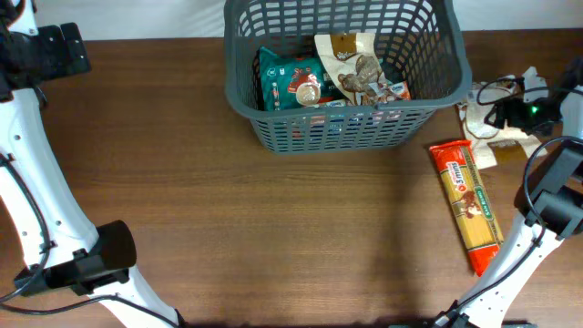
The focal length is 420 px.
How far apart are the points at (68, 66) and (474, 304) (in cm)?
70.7
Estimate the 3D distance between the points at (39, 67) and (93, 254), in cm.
24.0
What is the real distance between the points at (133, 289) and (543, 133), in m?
0.869
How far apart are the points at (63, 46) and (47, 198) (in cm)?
24.4
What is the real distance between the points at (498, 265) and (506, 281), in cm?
2.7
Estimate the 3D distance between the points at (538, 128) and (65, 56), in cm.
90.1
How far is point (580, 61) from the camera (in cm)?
80.4
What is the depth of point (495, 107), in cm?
92.7
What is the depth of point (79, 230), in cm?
44.2
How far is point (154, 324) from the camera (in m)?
0.624
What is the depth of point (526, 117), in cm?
87.6
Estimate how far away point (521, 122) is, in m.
0.883
